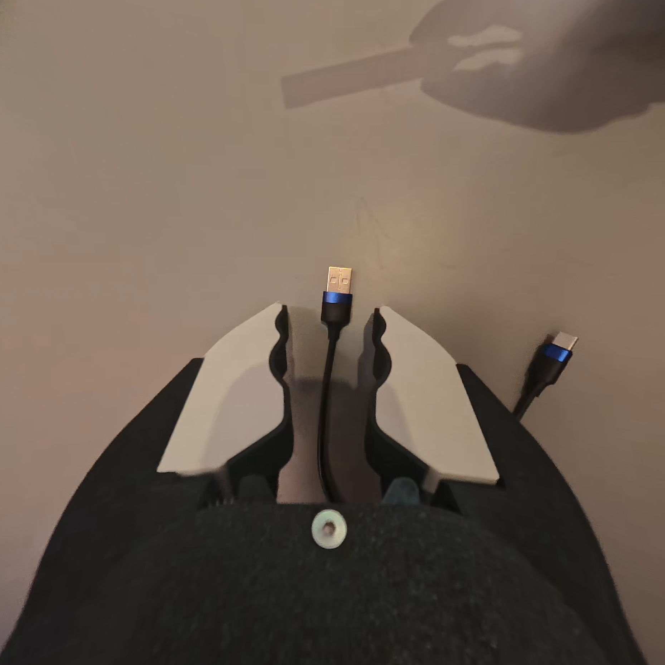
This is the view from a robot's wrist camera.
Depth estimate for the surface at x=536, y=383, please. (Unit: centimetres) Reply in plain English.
I'd estimate 14.2 centimeters.
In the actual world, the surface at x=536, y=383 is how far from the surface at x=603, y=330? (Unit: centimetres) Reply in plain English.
Looks like 4.4 centimeters.
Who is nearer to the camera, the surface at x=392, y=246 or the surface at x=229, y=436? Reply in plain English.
The nearer one is the surface at x=229, y=436.
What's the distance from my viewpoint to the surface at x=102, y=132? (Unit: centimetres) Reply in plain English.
The camera is 16.0 centimeters from the surface at x=102, y=132.
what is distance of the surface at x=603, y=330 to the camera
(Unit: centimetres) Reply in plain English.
Approximately 14.4 centimeters.
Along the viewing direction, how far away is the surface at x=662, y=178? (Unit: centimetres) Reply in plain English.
Roughly 14.1 centimeters.
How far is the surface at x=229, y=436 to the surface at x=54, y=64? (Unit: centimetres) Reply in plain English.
roughly 23.8 centimeters
